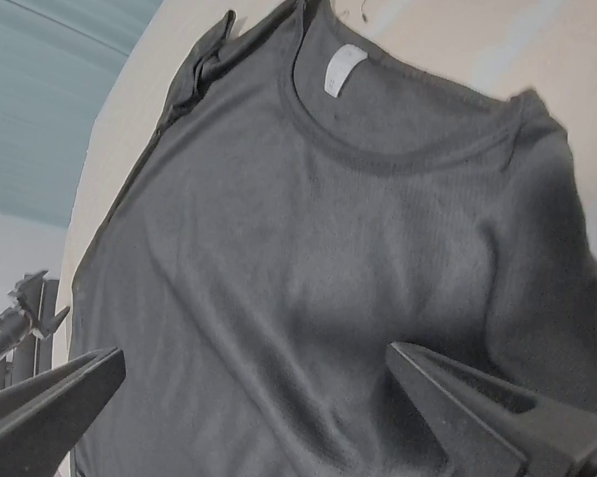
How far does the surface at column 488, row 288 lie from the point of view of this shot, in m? About 0.087 metres
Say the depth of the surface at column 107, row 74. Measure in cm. About 117.9 centimetres
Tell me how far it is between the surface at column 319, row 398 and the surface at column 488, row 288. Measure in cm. About 7.9 centimetres
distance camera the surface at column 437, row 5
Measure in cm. About 12.3 centimetres
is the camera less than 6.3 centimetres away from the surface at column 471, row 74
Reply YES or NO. NO
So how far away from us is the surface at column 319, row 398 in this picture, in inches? About 4.6 inches
